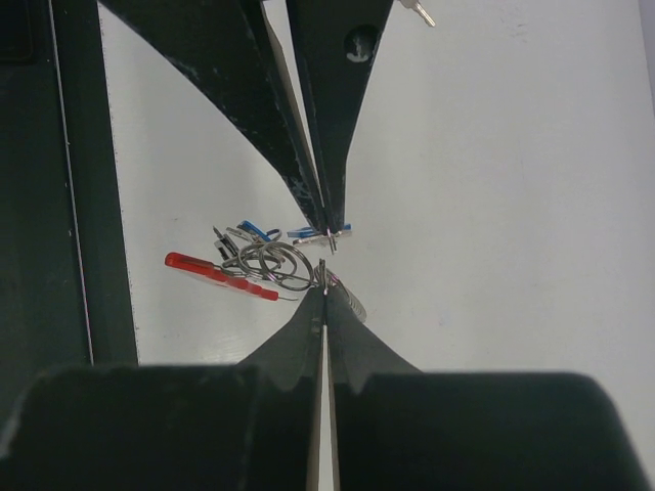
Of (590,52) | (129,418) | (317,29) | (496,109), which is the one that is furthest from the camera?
(590,52)

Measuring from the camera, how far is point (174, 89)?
35.9 centimetres

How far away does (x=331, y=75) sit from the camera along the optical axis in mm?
88

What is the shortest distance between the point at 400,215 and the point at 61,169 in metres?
0.31

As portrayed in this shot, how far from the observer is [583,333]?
19.69 inches

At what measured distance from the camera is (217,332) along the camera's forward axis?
35.8cm

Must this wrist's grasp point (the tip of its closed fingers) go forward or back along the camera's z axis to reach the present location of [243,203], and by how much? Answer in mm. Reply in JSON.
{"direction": "forward", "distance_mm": 223}

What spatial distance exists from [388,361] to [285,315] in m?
0.30

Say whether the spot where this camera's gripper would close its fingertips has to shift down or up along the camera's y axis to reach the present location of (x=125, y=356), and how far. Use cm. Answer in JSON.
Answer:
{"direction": "down", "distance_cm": 7.1}

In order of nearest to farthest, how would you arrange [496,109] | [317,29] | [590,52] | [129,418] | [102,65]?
[129,418]
[317,29]
[102,65]
[496,109]
[590,52]

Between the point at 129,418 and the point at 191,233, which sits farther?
the point at 191,233

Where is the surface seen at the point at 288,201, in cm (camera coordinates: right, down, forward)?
(-3.9, -4.8, 38.6)

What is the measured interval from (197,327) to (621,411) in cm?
54.1

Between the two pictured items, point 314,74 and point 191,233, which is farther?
point 191,233

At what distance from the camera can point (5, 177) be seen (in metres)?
0.31

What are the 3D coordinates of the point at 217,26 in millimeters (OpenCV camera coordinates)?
(-20, -40, 71)

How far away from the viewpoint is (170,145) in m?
0.35

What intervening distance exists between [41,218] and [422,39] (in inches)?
16.50

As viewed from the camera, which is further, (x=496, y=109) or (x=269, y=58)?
(x=496, y=109)

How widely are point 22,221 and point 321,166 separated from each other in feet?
1.02

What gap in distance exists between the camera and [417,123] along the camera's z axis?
439mm

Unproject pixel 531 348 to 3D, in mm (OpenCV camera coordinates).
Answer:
(241, 116, 472)

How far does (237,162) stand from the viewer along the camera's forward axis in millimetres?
373

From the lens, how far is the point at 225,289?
1.191 feet

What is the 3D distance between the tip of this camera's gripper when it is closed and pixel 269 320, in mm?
236

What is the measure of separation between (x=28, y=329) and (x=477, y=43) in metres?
0.54

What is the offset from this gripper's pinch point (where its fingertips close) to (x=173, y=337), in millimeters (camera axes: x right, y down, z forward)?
(-134, 57, 197)
